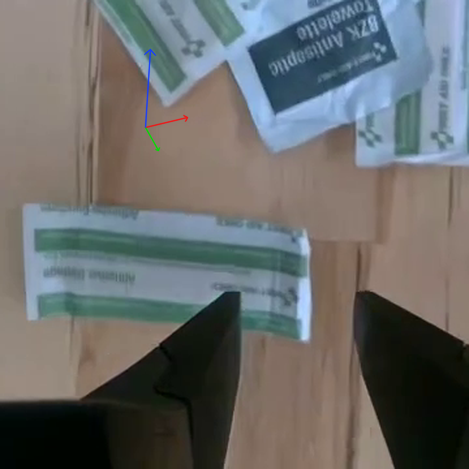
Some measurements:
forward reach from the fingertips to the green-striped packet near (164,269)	22 mm.
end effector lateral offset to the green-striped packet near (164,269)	Left by 41 mm.
